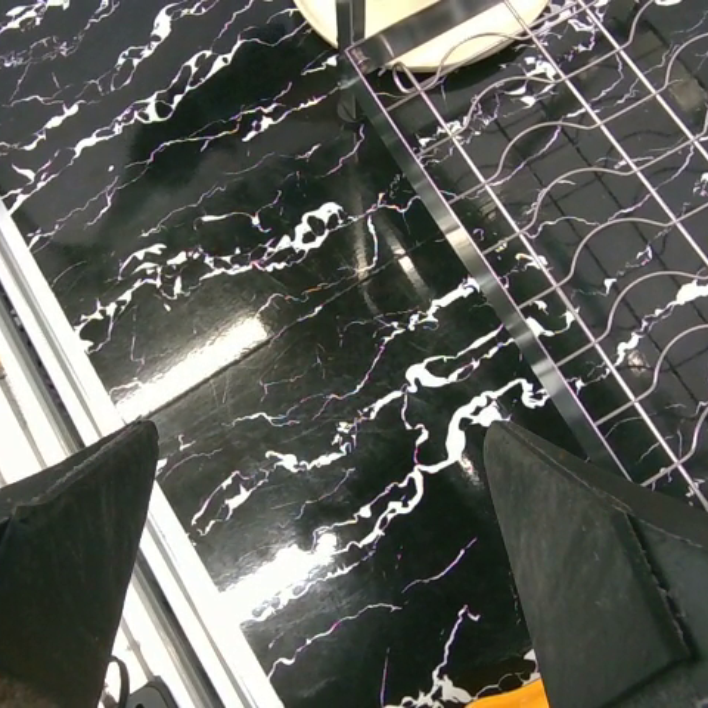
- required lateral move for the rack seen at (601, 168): right
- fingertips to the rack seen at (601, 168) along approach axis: 0.274 metres
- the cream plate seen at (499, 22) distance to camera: 0.420 metres
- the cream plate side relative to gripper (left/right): right
